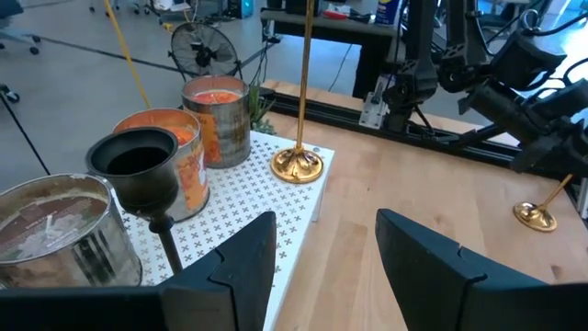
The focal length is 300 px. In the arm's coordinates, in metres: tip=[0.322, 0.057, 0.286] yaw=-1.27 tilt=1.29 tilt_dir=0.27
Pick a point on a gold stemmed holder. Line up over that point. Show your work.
Gold stemmed holder: at (298, 165)
Spot straight below the gripper: below the image
Error right in the image ≈ 0.004 m
Error up in the image ≈ 0.211 m
Image right, in the arm's axes = (cos(yaw), sin(yaw)) = (cos(-1.27), sin(-1.27)) = (0.296, -0.955)
Image up, in the arm's axes = (-sin(yaw), cos(yaw)) = (0.955, 0.296)
Move = error right × image right + error up × image up = 0.004 × (0.296, -0.955) + 0.211 × (0.955, 0.296) = (0.203, 0.059) m
New position = tip + move = (0.322, 0.057) + (0.203, 0.059) = (0.525, 0.116) m
Length of the move = √(0.203² + 0.059²) = 0.211 m
Lined up already (within 0.02 m)? 0.211 ≥ 0.02, so no
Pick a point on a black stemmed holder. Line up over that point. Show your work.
Black stemmed holder: at (145, 175)
Spot straight below the gripper: below the image
Error right in the image ≈ -0.065 m
Error up in the image ≈ 0.007 m
Image right, in the arm's axes = (cos(yaw), sin(yaw)) = (cos(-1.27), sin(-1.27)) = (0.296, -0.955)
Image up, in the arm's axes = (-sin(yaw), cos(yaw)) = (0.955, 0.296)
Move = error right × image right + error up × image up = -0.065 × (0.296, -0.955) + 0.007 × (0.955, 0.296) = (-0.013, 0.064) m
New position = tip + move = (0.322, 0.057) + (-0.013, 0.064) = (0.309, 0.121) m
Length of the move = √((-0.013)² + 0.064²) = 0.065 m
Lined up already (within 0.02 m)? 0.065 ≥ 0.02, so no
